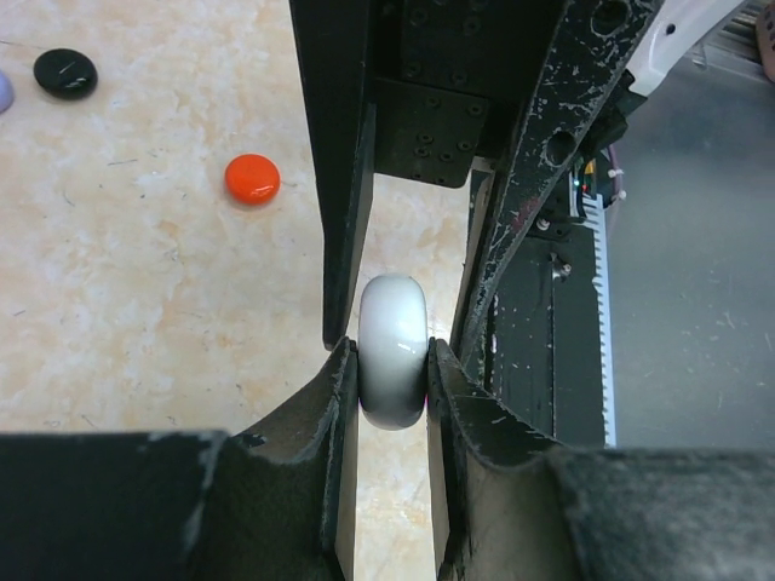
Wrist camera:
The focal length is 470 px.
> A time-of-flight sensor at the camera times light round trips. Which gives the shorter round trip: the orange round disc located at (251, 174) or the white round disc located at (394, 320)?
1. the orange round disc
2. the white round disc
2
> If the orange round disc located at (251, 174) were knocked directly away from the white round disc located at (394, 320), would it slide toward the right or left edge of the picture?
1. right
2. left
2
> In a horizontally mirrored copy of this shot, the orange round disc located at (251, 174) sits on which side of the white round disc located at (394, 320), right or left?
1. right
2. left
1
